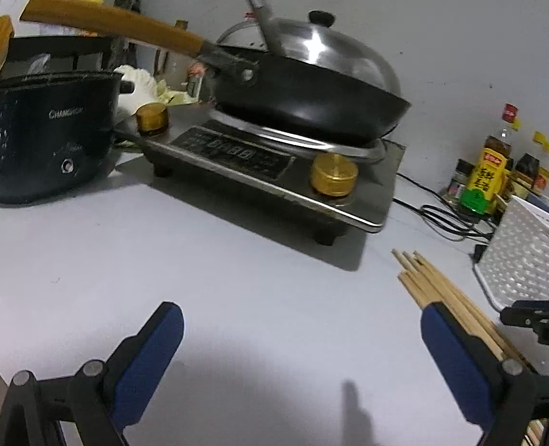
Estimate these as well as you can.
1. In this picture, how far from the camera is pixel <56, 164>?
24.4 cm
2. Between pixel <164, 49> and pixel <420, 19>, which is at greater depth?
pixel <420, 19>
3. What's the z-distance of pixel <431, 61> from the camera?
52.7 cm
4. Which is closest to the camera between pixel <231, 224> and pixel <184, 269>?
pixel <184, 269>
5. i need the depth for pixel <450, 271>
31.8 cm
6. How far apart are pixel <450, 271> and pixel <56, 164> in real space, point to point?
47.2 cm
